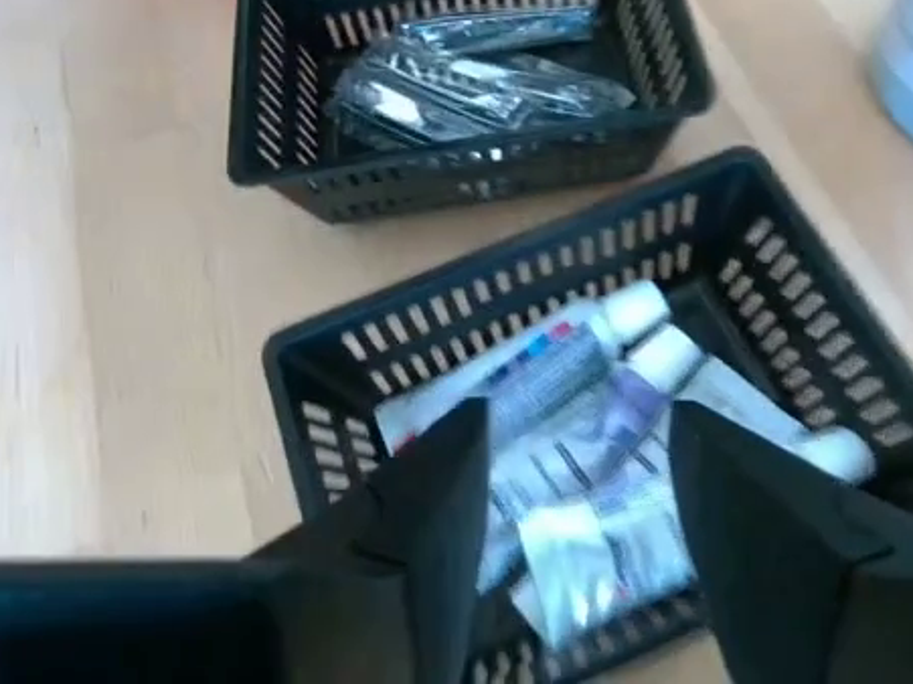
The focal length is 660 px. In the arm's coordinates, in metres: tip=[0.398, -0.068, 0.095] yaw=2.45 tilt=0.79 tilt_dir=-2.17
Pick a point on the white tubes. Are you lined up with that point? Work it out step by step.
White tubes: at (660, 369)
Where the gripper would land if it went straight down: (592, 507)
Offset right in the picture ≈ 0.023 m
Offset up in the picture ≈ 0.041 m
Picture right, in the arm's axes = (cos(yaw), sin(yaw)) = (cos(2.45), sin(2.45)) = (-0.770, 0.638)
Picture up, in the arm's axes = (-sin(yaw), cos(yaw)) = (-0.638, -0.770)
Move = offset right × picture right + offset up × picture up = 0.023 × (-0.770, 0.638) + 0.041 × (-0.638, -0.770) = (-0.044, -0.017) m
Goal = tip + move = (0.398, -0.068) + (-0.044, -0.017) = (0.354, -0.085) m
Length of the move = √((-0.044)² + (-0.017)²) = 0.047 m
Lined up (within 0.02 m)? 0.047 ≥ 0.02, so no
